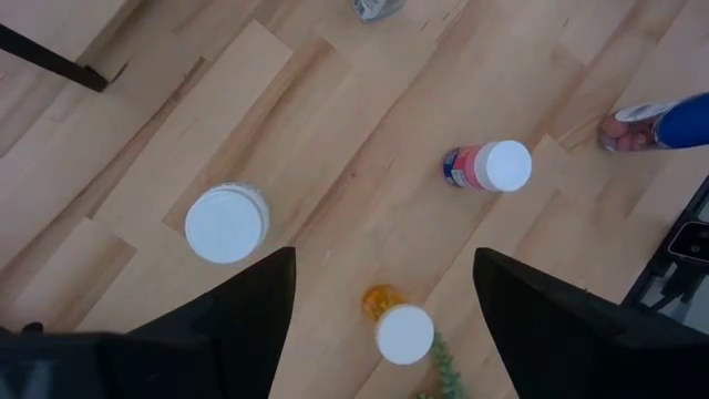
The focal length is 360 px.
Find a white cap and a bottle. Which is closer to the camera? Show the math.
White cap: pixel (404, 326), depth ≈ 27.4 cm
Bottle: pixel (660, 125), depth ≈ 30.6 cm
Comparison: 27.4 < 30.6
Closer to the camera: white cap
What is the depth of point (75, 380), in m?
0.034
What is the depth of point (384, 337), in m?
0.271
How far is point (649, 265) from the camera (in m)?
0.401
